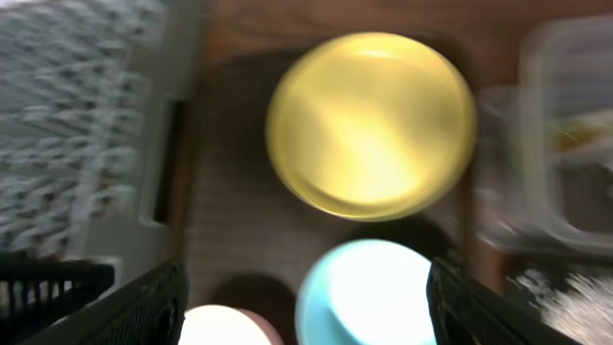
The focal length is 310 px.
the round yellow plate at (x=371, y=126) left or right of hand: right
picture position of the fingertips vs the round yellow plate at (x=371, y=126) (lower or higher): lower
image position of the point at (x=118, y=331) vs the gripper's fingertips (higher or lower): lower
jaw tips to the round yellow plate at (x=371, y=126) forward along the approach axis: 9.0 in
